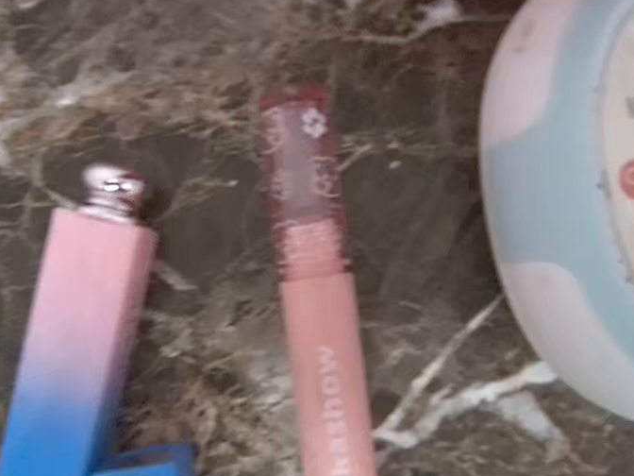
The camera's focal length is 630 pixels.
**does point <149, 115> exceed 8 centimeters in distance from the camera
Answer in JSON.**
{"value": true}

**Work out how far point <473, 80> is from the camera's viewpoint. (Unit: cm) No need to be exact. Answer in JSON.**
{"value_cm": 16}

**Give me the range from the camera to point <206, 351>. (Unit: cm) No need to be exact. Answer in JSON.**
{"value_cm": 16}

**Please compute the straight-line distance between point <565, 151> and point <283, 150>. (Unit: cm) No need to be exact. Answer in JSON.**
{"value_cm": 6}

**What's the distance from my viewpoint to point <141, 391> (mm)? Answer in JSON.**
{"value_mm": 155}

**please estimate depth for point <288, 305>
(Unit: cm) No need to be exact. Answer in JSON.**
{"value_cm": 15}

